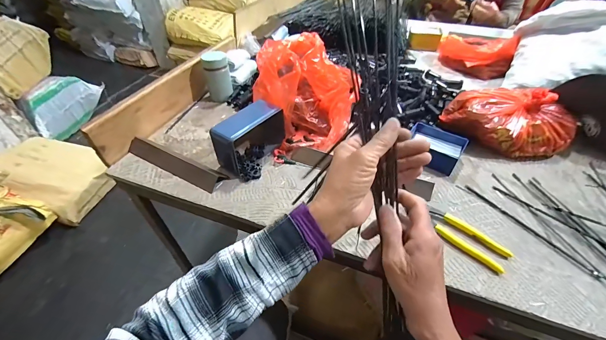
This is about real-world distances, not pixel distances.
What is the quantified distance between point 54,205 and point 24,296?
44.9 centimetres

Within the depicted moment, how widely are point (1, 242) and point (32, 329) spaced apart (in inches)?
16.80

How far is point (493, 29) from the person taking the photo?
127.6cm

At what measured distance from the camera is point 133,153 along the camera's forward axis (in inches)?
24.38

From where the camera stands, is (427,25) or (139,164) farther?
(427,25)

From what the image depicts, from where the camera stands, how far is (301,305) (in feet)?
3.759

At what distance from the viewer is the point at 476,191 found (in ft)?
1.768

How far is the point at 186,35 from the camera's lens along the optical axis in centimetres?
246.7

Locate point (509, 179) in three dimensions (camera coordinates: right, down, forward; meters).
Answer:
(0.422, 0.020, 0.563)

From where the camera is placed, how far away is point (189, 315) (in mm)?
230

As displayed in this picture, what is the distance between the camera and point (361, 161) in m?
0.258

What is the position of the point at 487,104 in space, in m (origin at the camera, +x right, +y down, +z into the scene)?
(0.406, -0.145, 0.604)

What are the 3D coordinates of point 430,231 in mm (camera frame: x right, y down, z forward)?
(123, 60, 265)

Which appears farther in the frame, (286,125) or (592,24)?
(592,24)

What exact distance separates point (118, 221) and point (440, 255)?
172.7 centimetres

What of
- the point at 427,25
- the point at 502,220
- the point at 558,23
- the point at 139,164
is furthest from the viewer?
the point at 427,25

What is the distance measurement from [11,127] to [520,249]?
2.490m

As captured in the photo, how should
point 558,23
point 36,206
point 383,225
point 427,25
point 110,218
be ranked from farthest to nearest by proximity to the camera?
point 110,218, point 36,206, point 427,25, point 558,23, point 383,225

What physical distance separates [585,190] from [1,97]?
2.713 metres

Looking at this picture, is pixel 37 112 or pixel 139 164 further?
pixel 37 112

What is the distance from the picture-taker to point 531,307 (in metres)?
0.379

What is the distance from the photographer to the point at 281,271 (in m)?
0.253

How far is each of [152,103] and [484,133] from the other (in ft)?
2.445
